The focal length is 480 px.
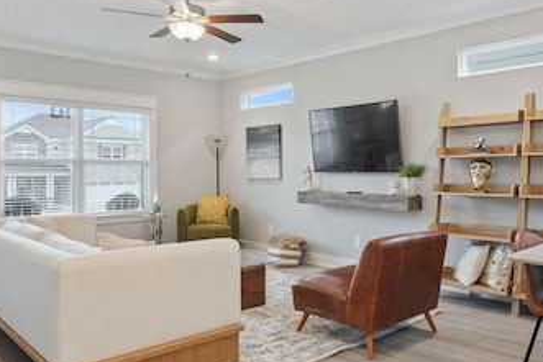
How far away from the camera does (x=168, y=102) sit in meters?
7.36

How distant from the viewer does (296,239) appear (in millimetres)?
6326

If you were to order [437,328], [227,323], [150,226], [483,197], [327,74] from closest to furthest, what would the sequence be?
1. [227,323]
2. [437,328]
3. [483,197]
4. [327,74]
5. [150,226]

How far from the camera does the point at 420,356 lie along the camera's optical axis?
3.22 m

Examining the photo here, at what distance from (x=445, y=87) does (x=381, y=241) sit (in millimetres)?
2406

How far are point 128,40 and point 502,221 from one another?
15.4 feet

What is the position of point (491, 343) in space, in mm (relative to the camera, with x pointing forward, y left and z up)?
(3383, -1614, -1186)

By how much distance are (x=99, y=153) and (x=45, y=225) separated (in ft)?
6.74

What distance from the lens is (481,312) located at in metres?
4.13

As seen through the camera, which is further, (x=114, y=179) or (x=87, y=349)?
(x=114, y=179)

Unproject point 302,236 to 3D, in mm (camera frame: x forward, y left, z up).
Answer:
(6529, -451, -745)

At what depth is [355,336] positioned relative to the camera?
11.8 feet

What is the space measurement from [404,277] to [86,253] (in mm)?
2029

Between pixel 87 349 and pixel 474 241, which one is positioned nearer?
pixel 87 349

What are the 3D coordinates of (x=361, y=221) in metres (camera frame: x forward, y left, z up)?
(5.75, -1.11, -0.49)

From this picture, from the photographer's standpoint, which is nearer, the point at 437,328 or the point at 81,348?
the point at 81,348

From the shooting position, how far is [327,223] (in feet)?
20.3

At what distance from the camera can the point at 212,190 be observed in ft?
26.0

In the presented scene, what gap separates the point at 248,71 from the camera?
7.32 meters

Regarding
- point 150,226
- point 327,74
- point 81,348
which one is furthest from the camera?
point 150,226

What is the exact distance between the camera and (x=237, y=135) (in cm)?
760

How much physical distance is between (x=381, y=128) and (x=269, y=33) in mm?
1677

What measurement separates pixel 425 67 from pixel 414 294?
2.64m
